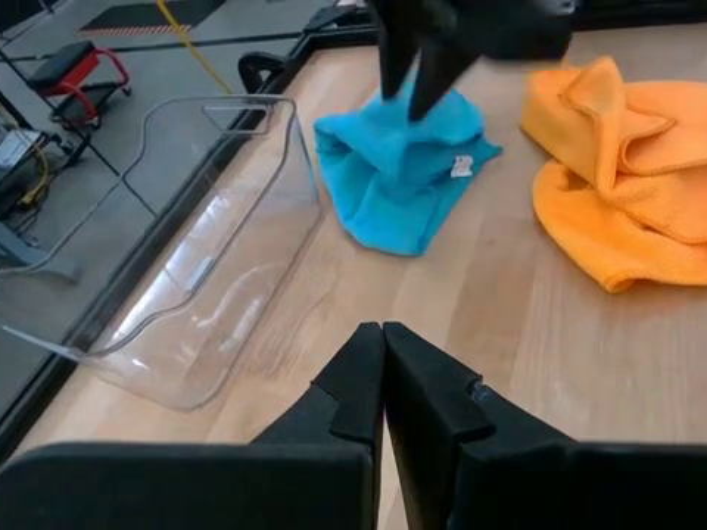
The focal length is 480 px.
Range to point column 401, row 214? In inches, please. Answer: 16.3 in
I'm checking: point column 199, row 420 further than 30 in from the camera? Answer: no
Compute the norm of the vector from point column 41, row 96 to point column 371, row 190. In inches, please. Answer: 105.0 in
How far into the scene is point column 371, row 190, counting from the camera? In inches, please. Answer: 16.8 in
